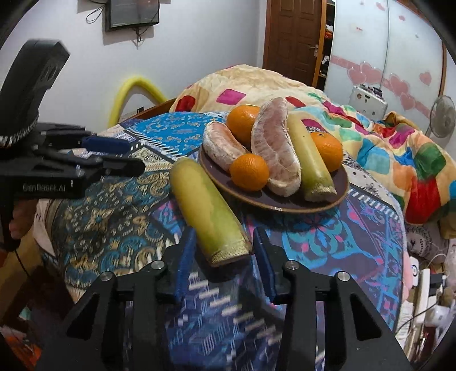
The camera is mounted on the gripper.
measured distance the brown plate near (296, 206) to the small orange near (249, 170) (cm):
5.5
the small orange near (249, 170) breadth (cm):
3.7
farther one between the brown plate near (296, 206) and the yellow tube near (140, 81):
yellow tube
